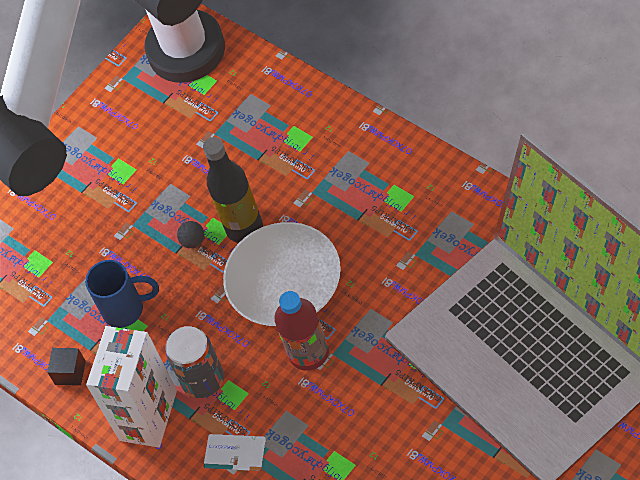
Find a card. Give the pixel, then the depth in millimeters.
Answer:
[234,452], 2886 millimeters

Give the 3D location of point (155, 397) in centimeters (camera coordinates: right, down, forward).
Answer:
(-23.8, 22.7, 286.3)

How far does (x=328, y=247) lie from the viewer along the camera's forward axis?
118.11 inches

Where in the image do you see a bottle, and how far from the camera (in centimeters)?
[301,332], 283.8 centimeters

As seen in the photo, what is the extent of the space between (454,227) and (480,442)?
1.185 ft

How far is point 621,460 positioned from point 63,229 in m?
0.96

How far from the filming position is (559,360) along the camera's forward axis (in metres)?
2.86

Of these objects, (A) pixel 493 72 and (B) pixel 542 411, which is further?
(A) pixel 493 72

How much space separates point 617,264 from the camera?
9.151 ft

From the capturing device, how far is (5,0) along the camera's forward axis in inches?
174.06

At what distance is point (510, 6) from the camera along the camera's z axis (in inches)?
164.75

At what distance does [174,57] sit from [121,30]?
112.7 cm

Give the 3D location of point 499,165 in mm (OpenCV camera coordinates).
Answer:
(361, -150, 3989)

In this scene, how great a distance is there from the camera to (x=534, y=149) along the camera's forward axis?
2.83 metres

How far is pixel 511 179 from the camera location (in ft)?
9.49

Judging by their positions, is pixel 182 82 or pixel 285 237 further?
pixel 182 82

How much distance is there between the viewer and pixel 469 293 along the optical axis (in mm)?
2941

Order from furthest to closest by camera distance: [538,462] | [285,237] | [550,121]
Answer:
[550,121] → [285,237] → [538,462]

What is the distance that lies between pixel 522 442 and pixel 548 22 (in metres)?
1.54
